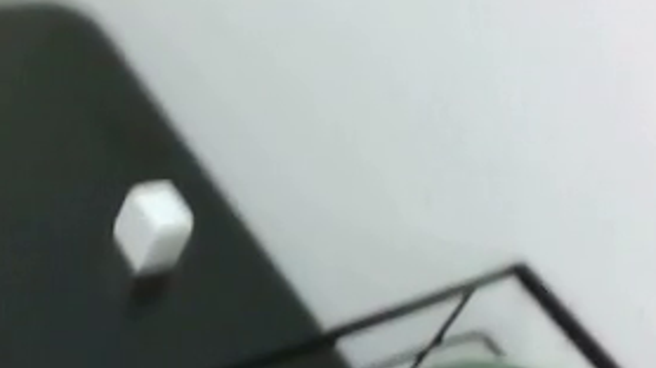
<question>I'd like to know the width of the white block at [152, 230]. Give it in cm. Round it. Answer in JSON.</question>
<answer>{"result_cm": 4}</answer>
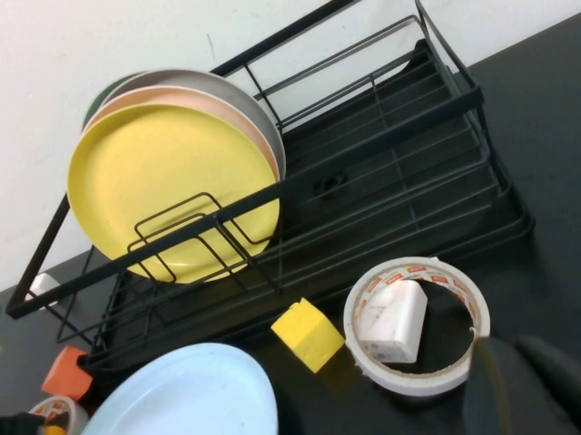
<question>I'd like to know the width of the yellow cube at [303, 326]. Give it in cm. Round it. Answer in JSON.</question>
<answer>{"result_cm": 5}</answer>
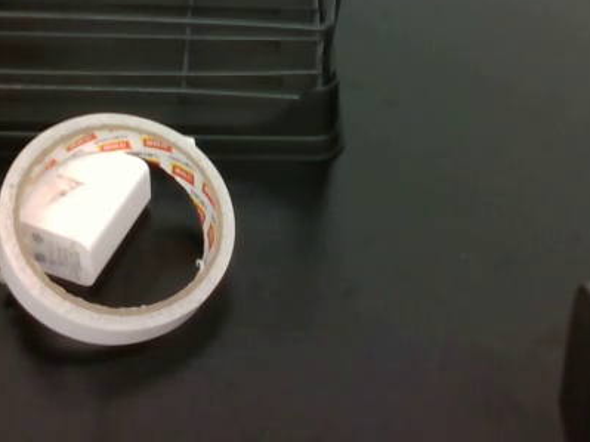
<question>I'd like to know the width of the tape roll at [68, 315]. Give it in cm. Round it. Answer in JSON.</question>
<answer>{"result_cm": 9}</answer>
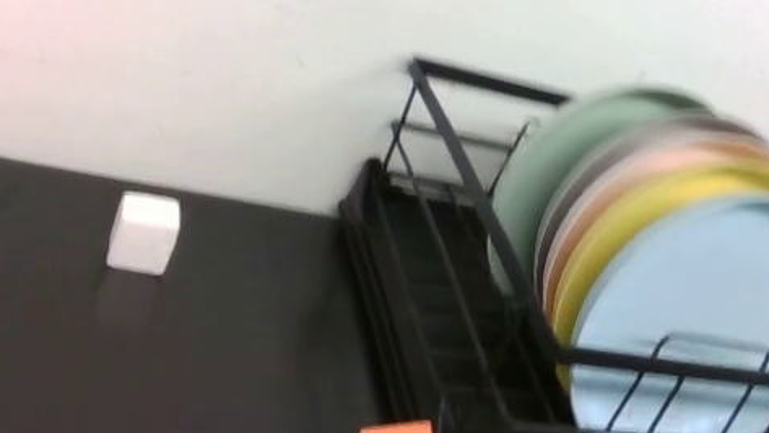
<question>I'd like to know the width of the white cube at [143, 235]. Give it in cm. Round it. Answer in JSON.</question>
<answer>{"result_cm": 4}</answer>
